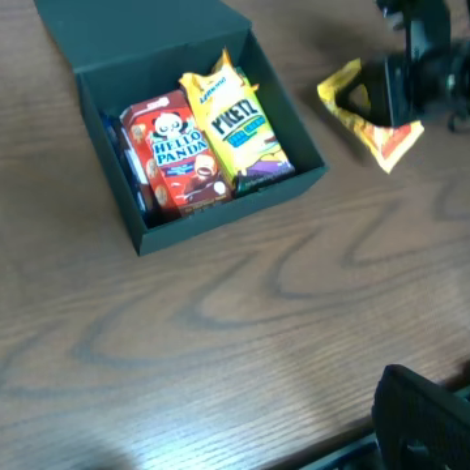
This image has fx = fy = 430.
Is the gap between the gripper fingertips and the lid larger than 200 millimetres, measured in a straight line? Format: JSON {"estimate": true}
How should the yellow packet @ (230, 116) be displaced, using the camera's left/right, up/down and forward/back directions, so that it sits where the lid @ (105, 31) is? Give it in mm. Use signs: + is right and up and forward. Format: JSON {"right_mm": -136, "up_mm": 86, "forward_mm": -18}
